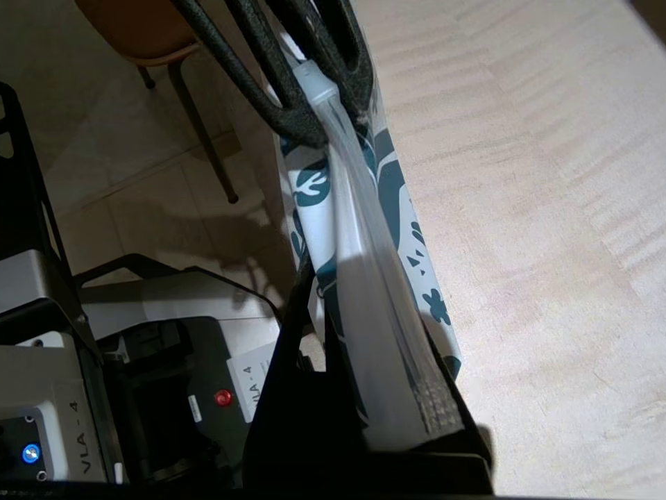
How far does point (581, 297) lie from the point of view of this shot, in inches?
8.0 inches
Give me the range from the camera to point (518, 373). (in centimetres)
19.7 centimetres
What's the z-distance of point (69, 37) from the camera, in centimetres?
122.3 centimetres
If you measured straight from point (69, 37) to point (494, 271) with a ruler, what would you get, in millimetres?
1446 millimetres
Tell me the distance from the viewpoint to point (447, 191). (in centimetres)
22.0 centimetres
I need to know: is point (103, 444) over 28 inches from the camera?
No
